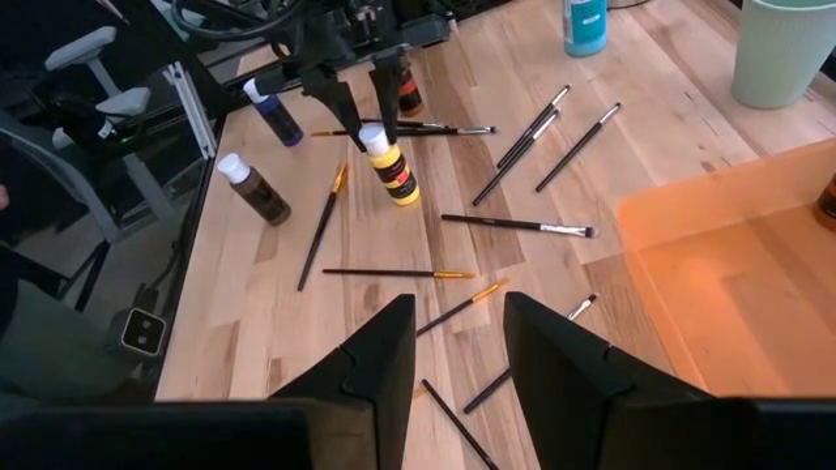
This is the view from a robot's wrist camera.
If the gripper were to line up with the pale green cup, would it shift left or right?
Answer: right
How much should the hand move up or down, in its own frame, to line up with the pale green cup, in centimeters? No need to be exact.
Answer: 9 up
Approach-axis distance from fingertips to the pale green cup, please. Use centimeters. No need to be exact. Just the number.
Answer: 27
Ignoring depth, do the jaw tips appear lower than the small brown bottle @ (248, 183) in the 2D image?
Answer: yes
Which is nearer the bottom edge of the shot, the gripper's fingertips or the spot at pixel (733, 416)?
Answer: the spot at pixel (733, 416)
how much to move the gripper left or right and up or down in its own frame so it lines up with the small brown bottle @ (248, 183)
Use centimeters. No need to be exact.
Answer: 21 to the left, 5 down
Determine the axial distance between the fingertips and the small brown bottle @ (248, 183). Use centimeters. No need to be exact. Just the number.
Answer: 36
